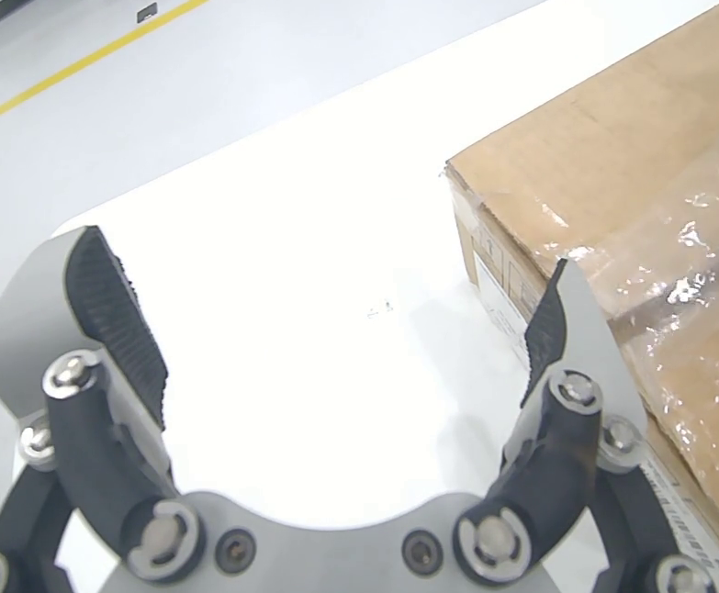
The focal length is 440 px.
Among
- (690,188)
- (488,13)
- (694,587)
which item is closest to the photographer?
(694,587)

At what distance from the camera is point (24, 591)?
6.7cm

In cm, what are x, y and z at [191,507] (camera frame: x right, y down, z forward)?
(-2.5, 3.1, 6.7)

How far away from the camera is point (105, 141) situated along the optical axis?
1.58m

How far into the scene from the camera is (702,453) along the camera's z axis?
0.16 meters

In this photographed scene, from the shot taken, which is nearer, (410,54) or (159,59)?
(410,54)

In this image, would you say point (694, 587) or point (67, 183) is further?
point (67, 183)

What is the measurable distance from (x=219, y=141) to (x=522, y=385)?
1351mm

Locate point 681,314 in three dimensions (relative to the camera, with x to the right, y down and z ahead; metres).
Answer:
(0.124, 0.007, 0.174)

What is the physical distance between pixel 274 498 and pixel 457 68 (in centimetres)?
46.4

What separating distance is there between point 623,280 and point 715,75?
13.0 cm

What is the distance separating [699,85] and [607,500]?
22.9cm

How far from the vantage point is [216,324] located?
433 millimetres

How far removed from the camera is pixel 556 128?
0.23 meters

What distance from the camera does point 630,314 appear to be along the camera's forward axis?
178 mm

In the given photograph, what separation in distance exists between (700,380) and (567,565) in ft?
0.62

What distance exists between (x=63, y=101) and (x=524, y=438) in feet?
7.67

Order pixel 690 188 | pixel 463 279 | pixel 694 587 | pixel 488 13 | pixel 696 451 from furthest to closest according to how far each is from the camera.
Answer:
pixel 488 13 → pixel 463 279 → pixel 690 188 → pixel 696 451 → pixel 694 587

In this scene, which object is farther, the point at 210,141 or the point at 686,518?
the point at 210,141

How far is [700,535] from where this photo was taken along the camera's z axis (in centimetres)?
17.9

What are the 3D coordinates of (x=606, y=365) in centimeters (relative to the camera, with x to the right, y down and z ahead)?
(5.2, 1.4, 9.6)

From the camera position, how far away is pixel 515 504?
7.4 cm

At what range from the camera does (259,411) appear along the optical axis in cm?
38.8
